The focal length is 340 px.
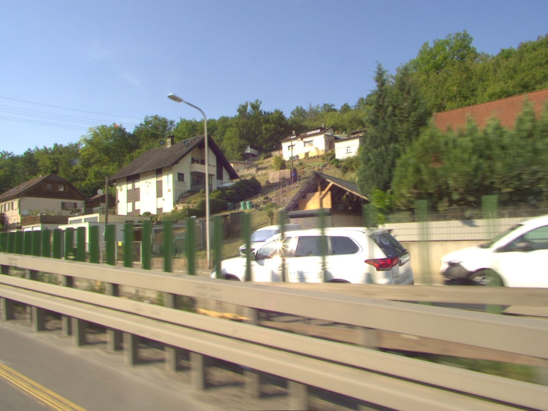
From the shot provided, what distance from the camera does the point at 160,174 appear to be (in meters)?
42.7

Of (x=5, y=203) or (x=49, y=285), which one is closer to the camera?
(x=49, y=285)

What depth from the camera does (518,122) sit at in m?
9.38

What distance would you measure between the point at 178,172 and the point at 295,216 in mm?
25182

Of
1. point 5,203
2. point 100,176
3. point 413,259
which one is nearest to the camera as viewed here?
point 413,259

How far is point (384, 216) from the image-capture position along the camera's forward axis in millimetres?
12566

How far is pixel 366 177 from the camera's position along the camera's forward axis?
633 inches

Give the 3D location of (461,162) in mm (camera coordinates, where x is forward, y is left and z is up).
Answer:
(9791, -5557, 1214)

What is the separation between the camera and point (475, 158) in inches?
377

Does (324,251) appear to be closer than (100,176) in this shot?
Yes

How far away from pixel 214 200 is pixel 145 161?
15.0 metres

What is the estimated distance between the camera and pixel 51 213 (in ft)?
147

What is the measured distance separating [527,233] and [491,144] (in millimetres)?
3634

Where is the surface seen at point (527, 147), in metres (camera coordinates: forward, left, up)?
(9.00, -6.94, 1.51)

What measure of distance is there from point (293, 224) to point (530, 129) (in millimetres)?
13847

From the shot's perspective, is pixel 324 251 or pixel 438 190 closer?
pixel 324 251

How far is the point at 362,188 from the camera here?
1666cm

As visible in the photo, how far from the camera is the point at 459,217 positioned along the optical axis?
1072cm

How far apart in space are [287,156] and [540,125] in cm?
5792

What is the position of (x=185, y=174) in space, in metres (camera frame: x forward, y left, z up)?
(42.79, 11.10, 3.80)

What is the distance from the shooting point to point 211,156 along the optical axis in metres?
46.9

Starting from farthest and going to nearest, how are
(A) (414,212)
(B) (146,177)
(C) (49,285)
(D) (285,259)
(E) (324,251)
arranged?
(B) (146,177) > (A) (414,212) > (C) (49,285) > (D) (285,259) > (E) (324,251)

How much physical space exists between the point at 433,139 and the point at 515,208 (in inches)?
123
